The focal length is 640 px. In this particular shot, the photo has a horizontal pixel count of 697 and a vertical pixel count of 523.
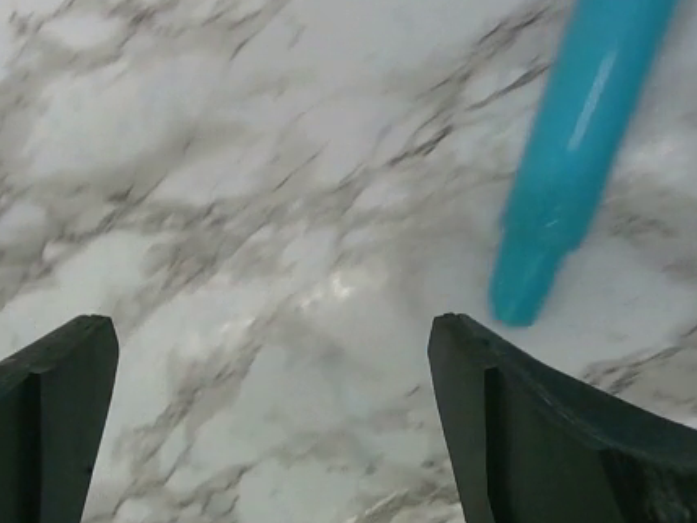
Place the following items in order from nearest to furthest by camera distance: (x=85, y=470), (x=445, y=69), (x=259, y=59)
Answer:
(x=85, y=470) → (x=445, y=69) → (x=259, y=59)

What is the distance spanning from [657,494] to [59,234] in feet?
1.098

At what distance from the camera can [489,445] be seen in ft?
0.355

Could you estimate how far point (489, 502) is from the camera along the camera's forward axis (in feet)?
0.359

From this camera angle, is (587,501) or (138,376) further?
(138,376)

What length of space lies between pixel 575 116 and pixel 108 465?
0.935 ft

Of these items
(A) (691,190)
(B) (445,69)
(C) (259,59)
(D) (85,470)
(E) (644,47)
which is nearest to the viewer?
(D) (85,470)

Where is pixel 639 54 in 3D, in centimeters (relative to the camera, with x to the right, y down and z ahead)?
(10.1, -7.2, 22.7)

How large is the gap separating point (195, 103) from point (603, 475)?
0.278 meters

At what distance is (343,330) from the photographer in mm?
294

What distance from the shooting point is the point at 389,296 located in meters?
0.287

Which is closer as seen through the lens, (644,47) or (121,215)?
(644,47)

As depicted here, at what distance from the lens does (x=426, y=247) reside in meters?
0.281

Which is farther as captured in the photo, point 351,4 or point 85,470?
point 351,4

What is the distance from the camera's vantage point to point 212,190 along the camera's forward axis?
30.8cm

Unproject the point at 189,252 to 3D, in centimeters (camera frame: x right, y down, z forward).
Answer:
(-8.0, -0.4, 31.4)

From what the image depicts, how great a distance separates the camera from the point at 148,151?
31.7 cm

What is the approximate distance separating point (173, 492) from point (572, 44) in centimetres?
27.8

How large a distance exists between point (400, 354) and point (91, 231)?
17.5 centimetres

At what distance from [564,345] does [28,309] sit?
279 millimetres

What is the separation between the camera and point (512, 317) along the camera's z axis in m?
0.259

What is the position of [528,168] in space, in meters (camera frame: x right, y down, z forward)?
(0.068, -0.036, 0.247)

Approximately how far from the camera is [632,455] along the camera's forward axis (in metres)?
0.070
